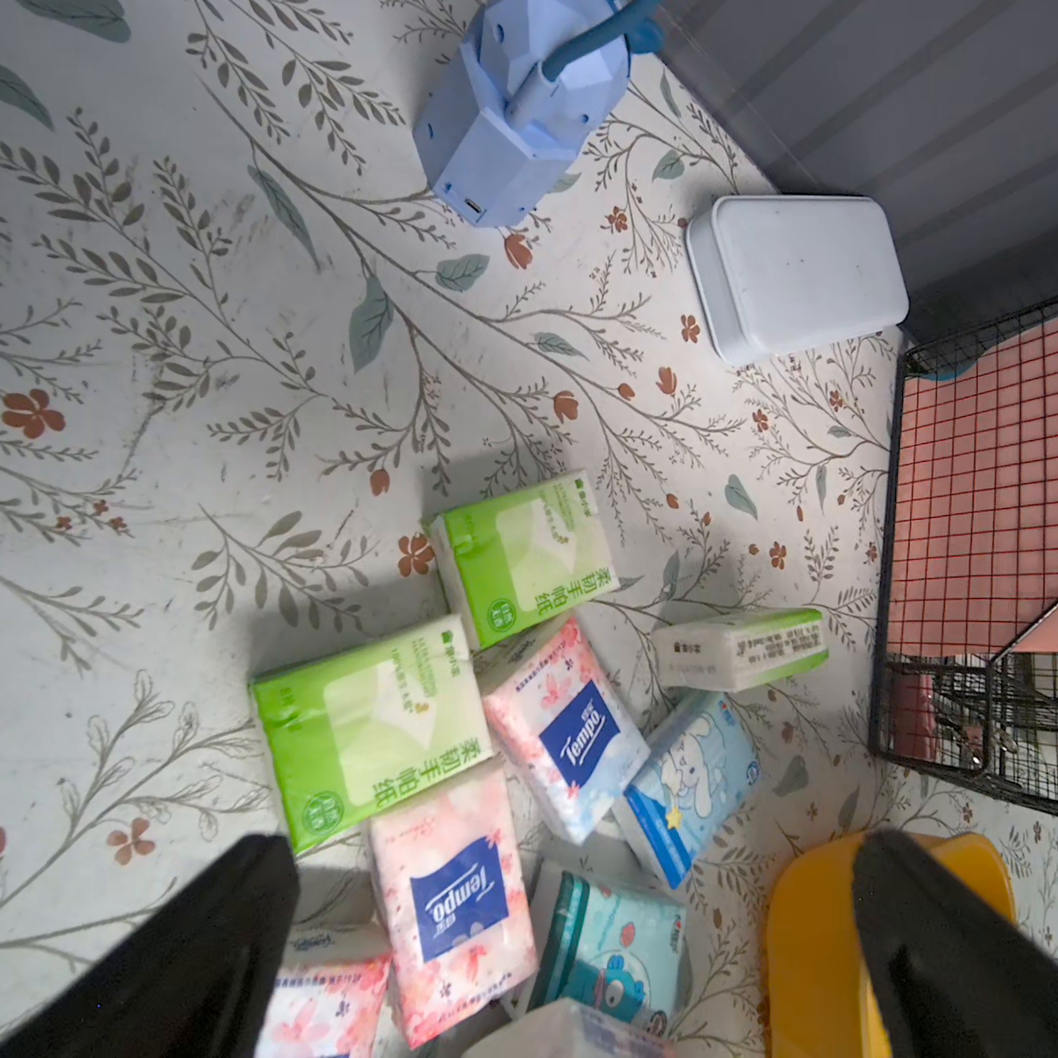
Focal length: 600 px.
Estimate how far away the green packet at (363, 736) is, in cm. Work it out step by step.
Actual size ≈ 7.0 cm
Opposite edges: (273, 765), (479, 700)
Apparent size = √((479 - 273)² + (765 - 700)²) = 216 px
Distance from the camera = focal length · actual size / apparent size = 600 · 7.0 / 216 = 19.4 cm
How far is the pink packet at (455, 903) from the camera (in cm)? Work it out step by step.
Actual size ≈ 5.0 cm
Opposite edges: (384, 916), (524, 891)
Apparent size = √((524 - 384)² + (916 - 891)²) = 142 px
Distance from the camera = focal length · actual size / apparent size = 600 · 5.0 / 142 = 21.1 cm
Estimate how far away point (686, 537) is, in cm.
33.6
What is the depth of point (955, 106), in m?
0.383
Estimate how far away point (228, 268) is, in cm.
22.2
